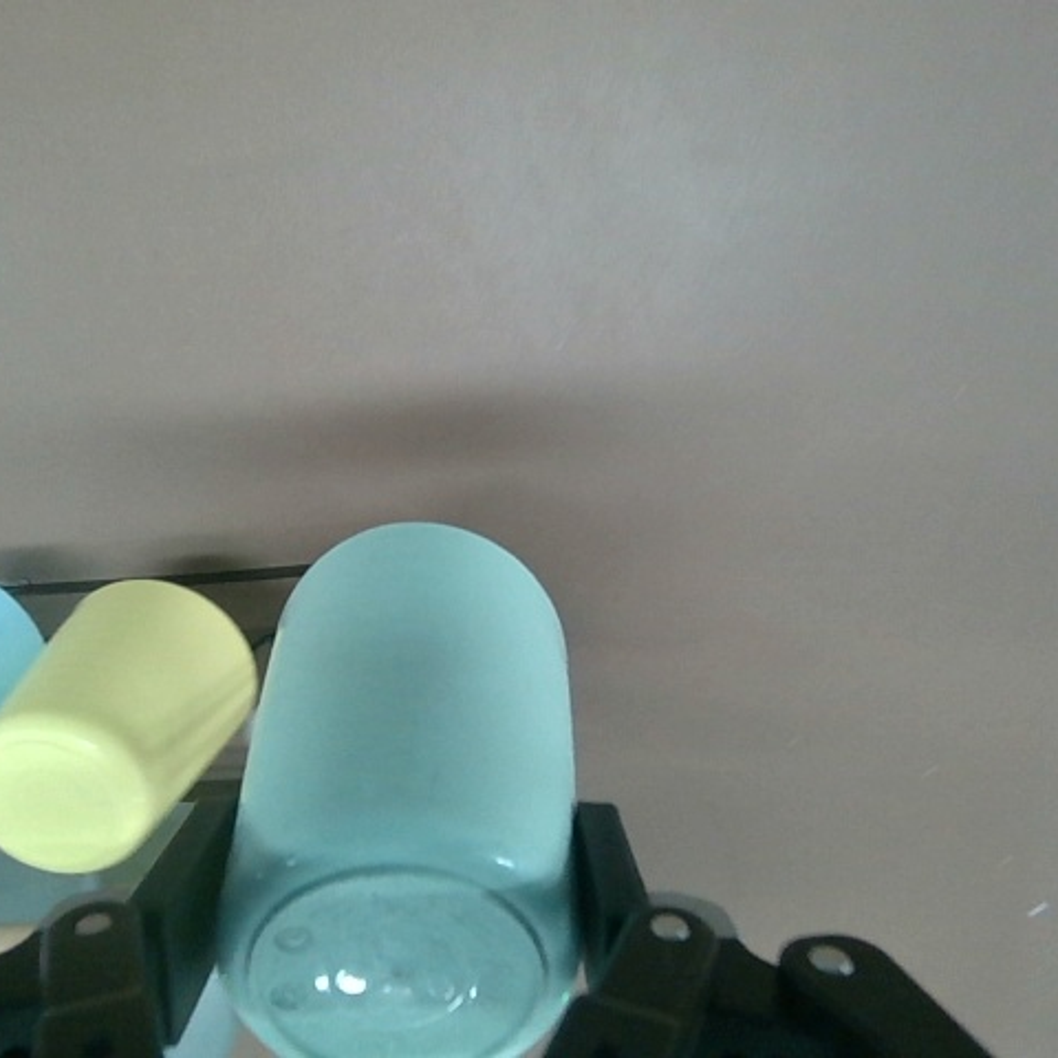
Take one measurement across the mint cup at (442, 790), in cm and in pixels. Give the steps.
Physical span ≈ 5.4 cm
Endpoints: (241, 790), (574, 790)
Span in the image = 574 - 241 = 333 px
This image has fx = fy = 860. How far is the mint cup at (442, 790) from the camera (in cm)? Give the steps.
Distance from the camera = focal length * physical span / span in the image = 860 * 5.4 / 333 = 13.9 cm
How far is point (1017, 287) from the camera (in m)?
0.352
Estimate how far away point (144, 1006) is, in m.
0.092
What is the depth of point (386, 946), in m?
0.118
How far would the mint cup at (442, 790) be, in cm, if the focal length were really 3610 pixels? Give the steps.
Distance from the camera = focal length * physical span / span in the image = 3610 * 5.4 / 333 = 58.5 cm
